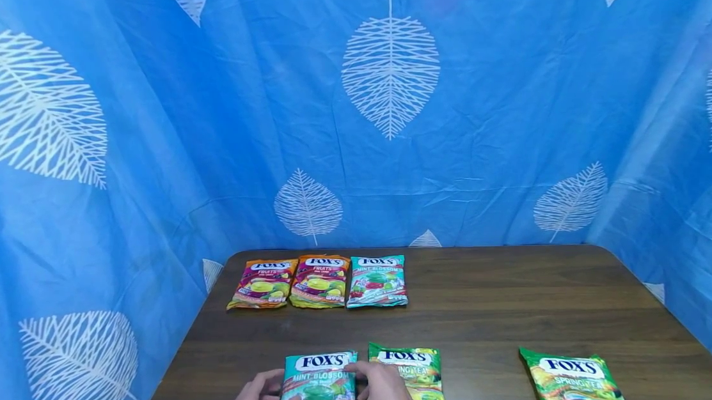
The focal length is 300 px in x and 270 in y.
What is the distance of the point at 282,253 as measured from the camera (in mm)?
837

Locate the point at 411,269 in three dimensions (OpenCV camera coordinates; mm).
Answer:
(135, 190, 732)

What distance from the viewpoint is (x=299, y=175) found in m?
0.661

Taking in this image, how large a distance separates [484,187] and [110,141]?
27.66 inches

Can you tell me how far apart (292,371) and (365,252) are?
0.386 m

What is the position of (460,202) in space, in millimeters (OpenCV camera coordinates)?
(245, 7, 703)

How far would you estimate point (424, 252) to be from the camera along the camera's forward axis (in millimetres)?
798

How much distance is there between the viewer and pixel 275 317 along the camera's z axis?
0.653 metres

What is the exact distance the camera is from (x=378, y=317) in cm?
63.5

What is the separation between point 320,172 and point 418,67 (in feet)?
0.984

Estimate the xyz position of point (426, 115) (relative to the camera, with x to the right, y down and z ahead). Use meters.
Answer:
(0.132, -0.177, 0.562)

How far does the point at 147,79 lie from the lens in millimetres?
520

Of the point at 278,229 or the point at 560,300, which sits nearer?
the point at 560,300

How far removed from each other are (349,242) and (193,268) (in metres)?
0.374

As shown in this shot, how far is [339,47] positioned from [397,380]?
573mm

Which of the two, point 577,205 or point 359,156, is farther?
point 577,205

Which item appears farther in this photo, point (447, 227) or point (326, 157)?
point (447, 227)

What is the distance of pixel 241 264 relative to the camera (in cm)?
79.2

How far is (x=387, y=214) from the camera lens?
0.746 metres

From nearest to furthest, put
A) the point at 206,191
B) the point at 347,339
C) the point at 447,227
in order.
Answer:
the point at 347,339, the point at 206,191, the point at 447,227

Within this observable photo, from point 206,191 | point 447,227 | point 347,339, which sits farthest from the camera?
point 447,227

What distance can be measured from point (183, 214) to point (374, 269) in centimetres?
44.6

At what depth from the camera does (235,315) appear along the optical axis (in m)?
0.660
